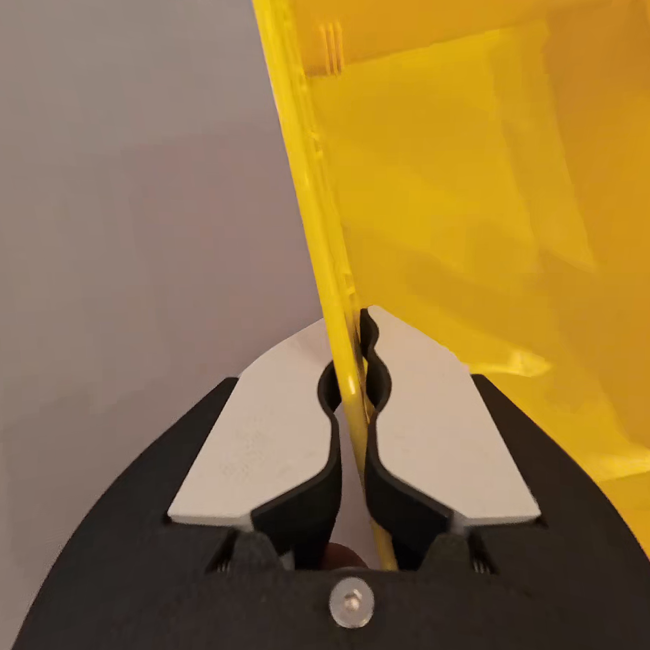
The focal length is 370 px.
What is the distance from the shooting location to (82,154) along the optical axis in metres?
0.312

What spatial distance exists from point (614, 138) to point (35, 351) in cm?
37.9

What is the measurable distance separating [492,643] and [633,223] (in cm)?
22.0

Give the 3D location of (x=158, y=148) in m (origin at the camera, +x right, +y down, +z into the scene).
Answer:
(-0.123, -0.131, 0.299)

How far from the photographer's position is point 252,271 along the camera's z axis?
0.257 meters

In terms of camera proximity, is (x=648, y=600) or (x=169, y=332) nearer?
(x=648, y=600)

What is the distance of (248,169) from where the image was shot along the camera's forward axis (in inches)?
10.96

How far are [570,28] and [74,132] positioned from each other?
34.8cm

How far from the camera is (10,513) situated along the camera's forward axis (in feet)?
0.810

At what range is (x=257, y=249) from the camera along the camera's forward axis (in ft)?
0.855

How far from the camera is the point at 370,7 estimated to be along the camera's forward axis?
0.183m

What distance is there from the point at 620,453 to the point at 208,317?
25.1 centimetres

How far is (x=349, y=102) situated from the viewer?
0.669 ft

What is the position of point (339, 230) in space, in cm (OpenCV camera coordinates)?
(0.8, -4.7, 19.0)

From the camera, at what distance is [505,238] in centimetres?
19.2

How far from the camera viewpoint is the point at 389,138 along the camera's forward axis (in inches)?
7.91

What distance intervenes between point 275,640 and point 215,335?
218 millimetres

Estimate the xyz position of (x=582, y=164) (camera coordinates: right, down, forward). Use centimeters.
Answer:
(13.6, -8.4, 19.0)

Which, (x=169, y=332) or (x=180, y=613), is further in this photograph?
(x=169, y=332)

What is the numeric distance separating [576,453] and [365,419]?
0.147 metres
